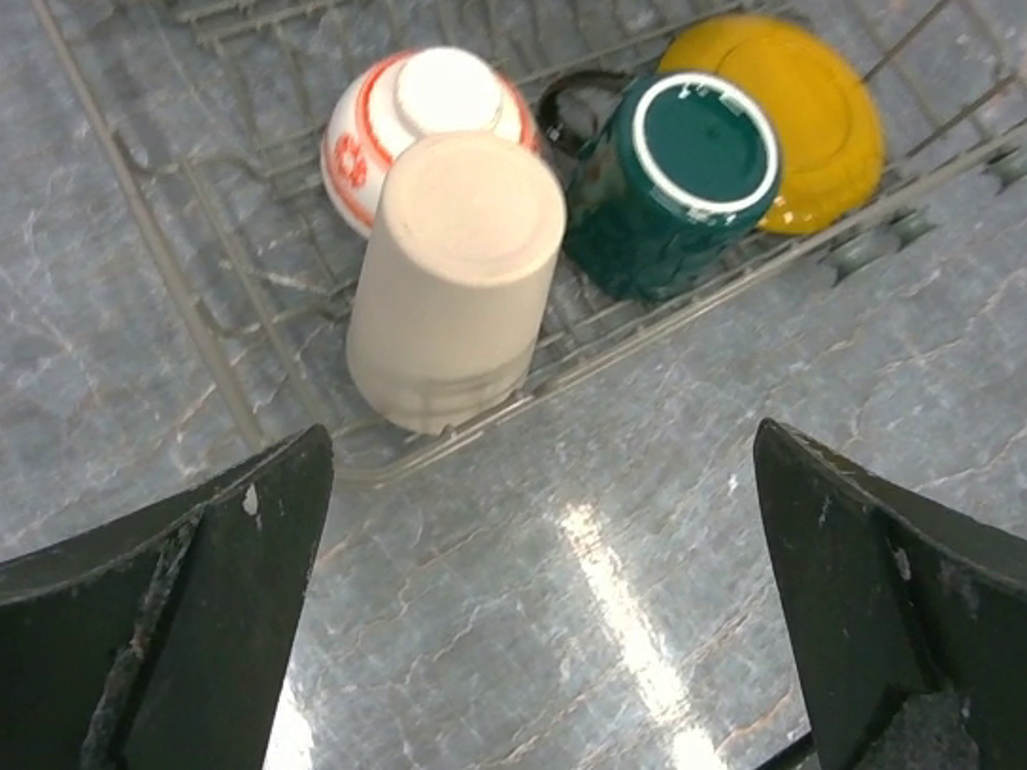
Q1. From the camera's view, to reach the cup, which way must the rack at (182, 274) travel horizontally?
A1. Right.

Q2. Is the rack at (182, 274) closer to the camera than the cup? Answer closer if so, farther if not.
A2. Farther.

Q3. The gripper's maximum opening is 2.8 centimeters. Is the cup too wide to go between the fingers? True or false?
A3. True.

